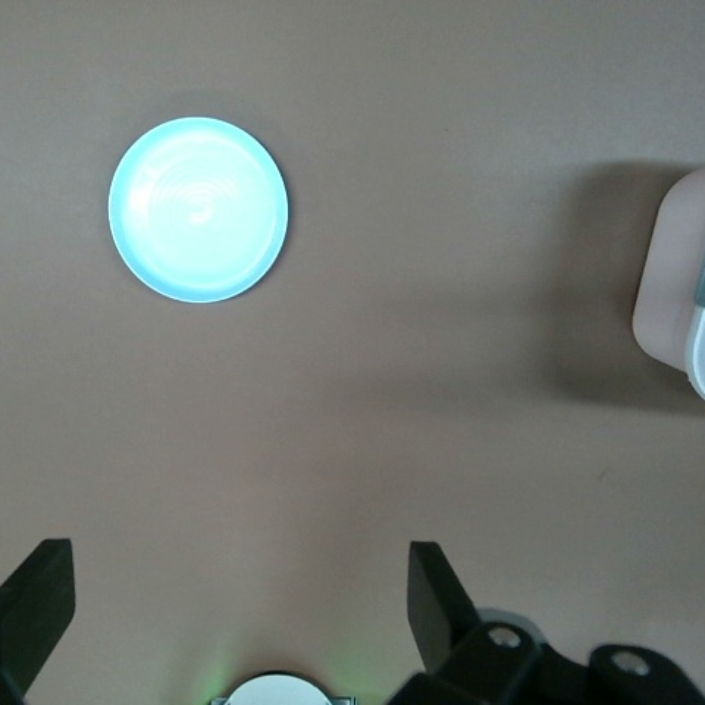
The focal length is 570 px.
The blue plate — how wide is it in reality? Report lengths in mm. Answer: approx. 186 mm
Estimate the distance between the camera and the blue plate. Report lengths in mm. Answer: approx. 592 mm
